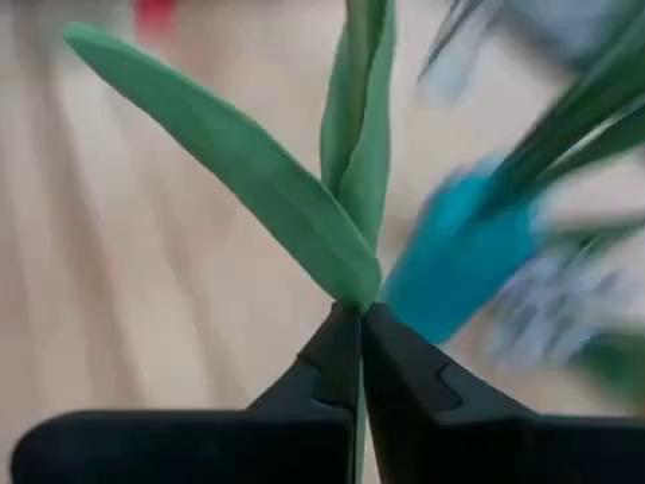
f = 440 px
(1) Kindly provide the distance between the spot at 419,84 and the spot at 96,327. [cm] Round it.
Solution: approx. 40 cm
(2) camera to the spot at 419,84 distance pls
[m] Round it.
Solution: approx. 0.48 m
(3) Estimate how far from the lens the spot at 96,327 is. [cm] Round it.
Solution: approx. 26 cm
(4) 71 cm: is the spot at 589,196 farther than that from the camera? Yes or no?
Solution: no
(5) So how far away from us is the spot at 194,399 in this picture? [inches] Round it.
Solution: approx. 9 in
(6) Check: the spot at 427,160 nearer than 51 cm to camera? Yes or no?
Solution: yes
